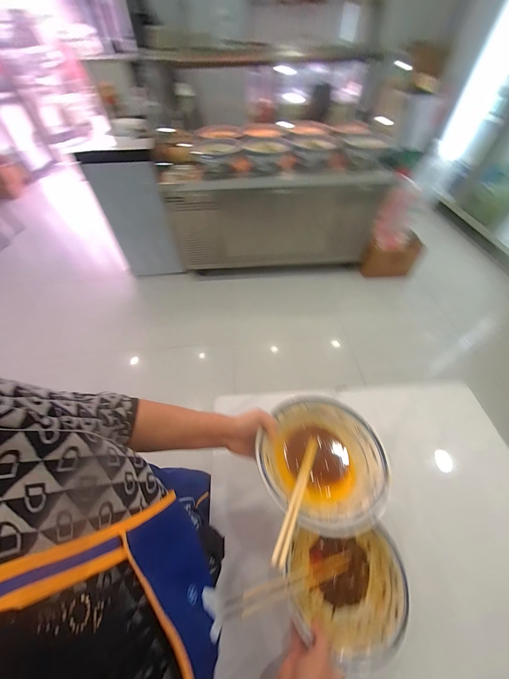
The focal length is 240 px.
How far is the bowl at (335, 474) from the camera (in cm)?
38.8
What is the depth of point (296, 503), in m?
0.34
